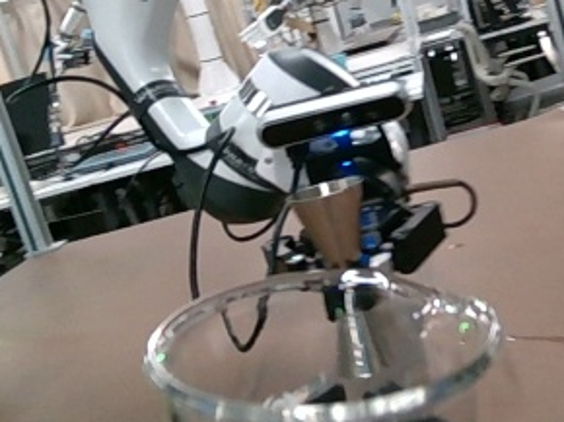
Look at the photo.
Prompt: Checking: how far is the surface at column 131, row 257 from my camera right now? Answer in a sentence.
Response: I'd estimate 1.375 m.

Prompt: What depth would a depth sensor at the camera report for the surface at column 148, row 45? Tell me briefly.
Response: Roughly 0.653 m.

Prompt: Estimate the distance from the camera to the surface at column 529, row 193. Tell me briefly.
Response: Close to 0.989 m.

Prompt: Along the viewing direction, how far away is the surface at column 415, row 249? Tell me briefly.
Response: Close to 0.542 m.

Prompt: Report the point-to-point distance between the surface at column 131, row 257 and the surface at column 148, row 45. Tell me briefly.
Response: Approximately 0.766 m.

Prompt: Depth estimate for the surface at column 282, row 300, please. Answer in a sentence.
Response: That's 0.145 m.

